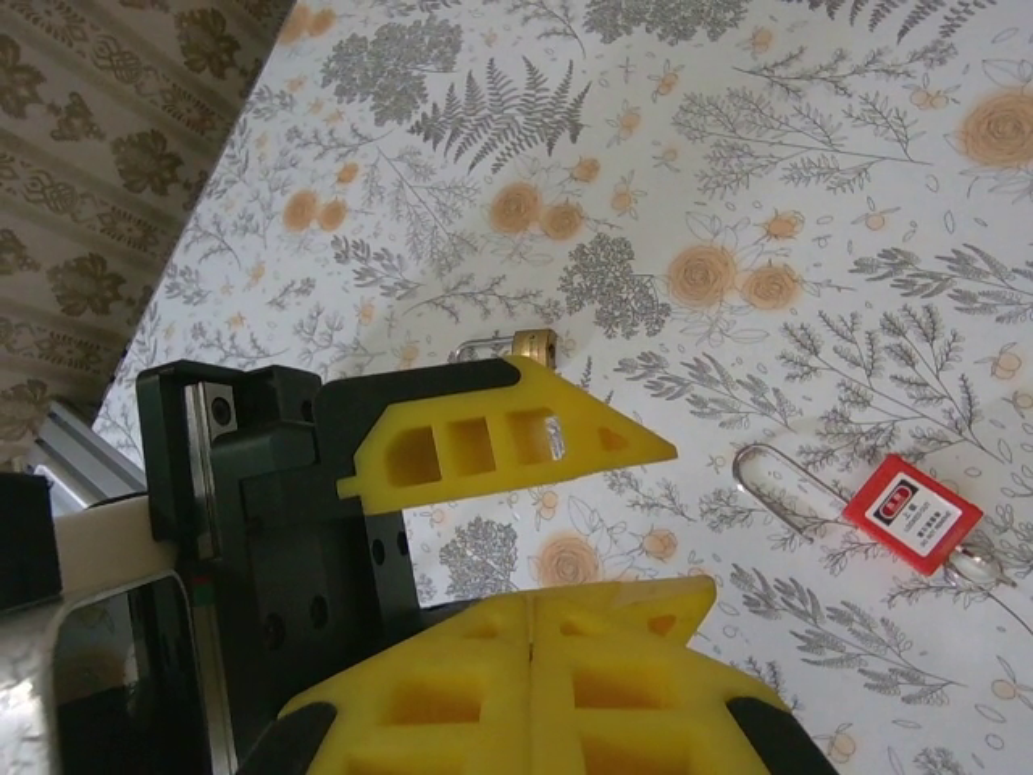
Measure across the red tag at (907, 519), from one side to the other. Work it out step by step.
Physical span ≈ 3.9 cm
Edges: (886, 548), (936, 481)
Span in pixels = √((936 − 886)² + (548 − 481)²) = 84 px
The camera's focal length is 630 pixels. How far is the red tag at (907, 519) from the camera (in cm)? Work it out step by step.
Depth = focal length × physical span ÷ span in pixels = 630 × 3.9 ÷ 84 = 29.2 cm
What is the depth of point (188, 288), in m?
0.599
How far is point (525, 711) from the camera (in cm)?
6.1
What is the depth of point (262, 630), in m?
0.111
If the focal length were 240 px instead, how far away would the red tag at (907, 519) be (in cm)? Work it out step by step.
Depth = focal length × physical span ÷ span in pixels = 240 × 3.9 ÷ 84 = 11.1 cm
